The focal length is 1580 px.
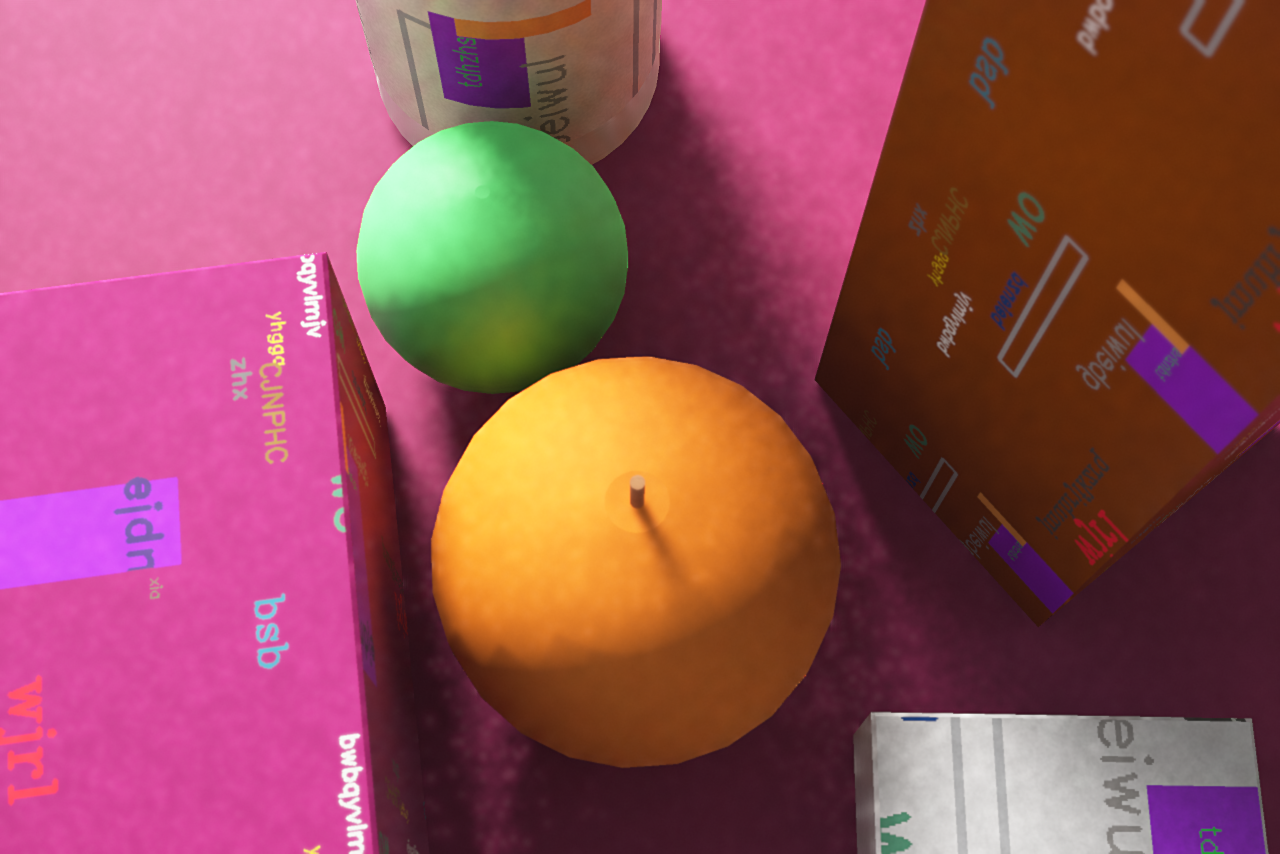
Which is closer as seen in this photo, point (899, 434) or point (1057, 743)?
point (1057, 743)

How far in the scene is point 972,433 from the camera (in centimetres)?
30.1

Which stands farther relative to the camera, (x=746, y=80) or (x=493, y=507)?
(x=746, y=80)

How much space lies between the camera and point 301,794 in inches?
9.71

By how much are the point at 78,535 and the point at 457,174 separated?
10.0 cm

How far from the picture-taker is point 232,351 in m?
0.273

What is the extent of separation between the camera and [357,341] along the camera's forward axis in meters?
0.311

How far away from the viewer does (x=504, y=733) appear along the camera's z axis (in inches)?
12.84

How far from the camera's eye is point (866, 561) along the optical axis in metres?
0.340

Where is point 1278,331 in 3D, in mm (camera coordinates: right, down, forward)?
(82, -12, 203)

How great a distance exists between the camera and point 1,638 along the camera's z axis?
10.03 inches

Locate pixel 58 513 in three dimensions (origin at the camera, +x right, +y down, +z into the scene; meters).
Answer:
(-0.097, 0.014, 0.262)

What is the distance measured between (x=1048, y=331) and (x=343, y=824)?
0.135 m

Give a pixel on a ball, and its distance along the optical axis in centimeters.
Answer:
(492, 257), 30.5 centimeters

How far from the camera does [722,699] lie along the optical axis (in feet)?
0.901

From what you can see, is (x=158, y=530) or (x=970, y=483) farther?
(x=970, y=483)

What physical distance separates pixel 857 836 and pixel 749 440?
92 mm

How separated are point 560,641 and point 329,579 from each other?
0.132 feet
